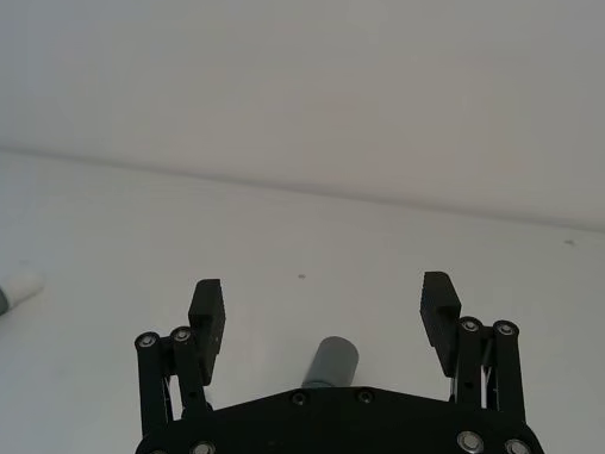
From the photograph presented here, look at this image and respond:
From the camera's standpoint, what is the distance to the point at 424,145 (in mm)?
454

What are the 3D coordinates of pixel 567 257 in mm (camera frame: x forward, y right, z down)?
(421, 241, 28)

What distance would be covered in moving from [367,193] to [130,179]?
0.879 feet

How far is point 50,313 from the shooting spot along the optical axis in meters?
0.35

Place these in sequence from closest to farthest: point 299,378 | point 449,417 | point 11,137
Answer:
point 449,417, point 299,378, point 11,137

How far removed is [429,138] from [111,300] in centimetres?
31.8

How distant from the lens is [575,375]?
12.01 inches

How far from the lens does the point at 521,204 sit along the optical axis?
0.47 meters

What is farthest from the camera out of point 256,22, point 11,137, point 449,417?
point 11,137

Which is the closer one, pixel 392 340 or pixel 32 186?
pixel 392 340

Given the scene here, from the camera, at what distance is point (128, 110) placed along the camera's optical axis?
521 mm

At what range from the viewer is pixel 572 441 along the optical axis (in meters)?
0.27

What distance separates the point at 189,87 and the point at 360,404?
1.432ft

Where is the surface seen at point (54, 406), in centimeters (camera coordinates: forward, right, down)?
(27.7, -14.8, 10.7)

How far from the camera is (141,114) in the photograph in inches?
20.46

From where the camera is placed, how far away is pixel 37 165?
55.7cm

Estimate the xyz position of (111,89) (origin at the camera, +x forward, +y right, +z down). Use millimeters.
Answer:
(512, -209, -150)

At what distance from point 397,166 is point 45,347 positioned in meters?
0.34

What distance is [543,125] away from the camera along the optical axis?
420mm

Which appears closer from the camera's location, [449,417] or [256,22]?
[449,417]

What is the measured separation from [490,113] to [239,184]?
0.27 meters

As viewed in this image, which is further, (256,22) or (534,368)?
(256,22)

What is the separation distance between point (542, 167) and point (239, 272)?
0.30m
